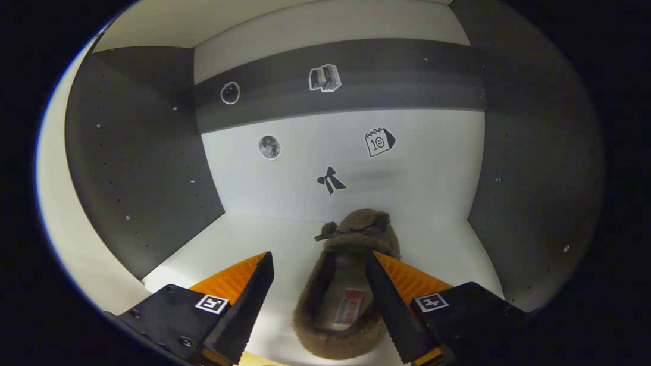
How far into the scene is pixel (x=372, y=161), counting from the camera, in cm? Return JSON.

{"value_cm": 26.8}

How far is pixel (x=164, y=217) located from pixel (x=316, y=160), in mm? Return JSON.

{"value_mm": 288}

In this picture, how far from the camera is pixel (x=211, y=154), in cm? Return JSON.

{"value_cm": 33.1}

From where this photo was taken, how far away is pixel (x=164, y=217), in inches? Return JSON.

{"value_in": 9.2}

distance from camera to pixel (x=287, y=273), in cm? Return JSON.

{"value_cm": 22.4}

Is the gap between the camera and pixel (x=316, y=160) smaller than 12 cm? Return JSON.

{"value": false}

